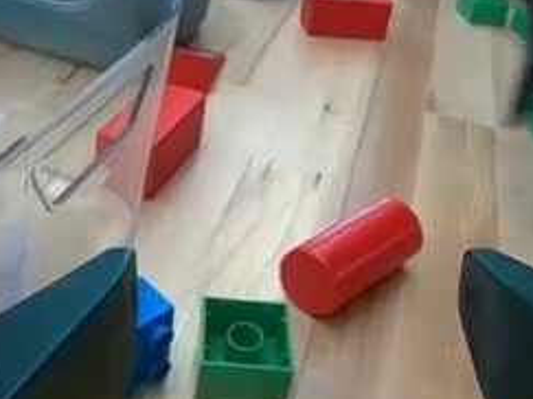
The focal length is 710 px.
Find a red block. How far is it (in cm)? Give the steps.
Pixel: (338, 16)
Edges: (301, 8), (388, 17)
Apparent span = √((388 − 301)² + (17 − 8)²) = 87 px
Actual span ≈ 6.5 cm
Distance = focal length × actual span ÷ apparent span = 710 × 6.5 ÷ 87 = 53.0 cm
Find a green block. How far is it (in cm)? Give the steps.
Pixel: (244, 351)
Edges: (199, 349), (291, 356)
Apparent span = √((291 − 199)² + (356 − 349)²) = 92 px
Actual span ≈ 3.2 cm
Distance = focal length × actual span ÷ apparent span = 710 × 3.2 ÷ 92 = 24.7 cm
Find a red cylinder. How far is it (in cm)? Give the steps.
Pixel: (363, 248)
Edges: (332, 226), (372, 286)
Apparent span = √((372 − 332)² + (286 − 226)²) = 72 px
Actual span ≈ 2.9 cm
Distance = focal length × actual span ÷ apparent span = 710 × 2.9 ÷ 72 = 28.6 cm
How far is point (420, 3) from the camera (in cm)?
60.7
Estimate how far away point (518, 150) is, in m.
0.418
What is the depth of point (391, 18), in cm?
56.9
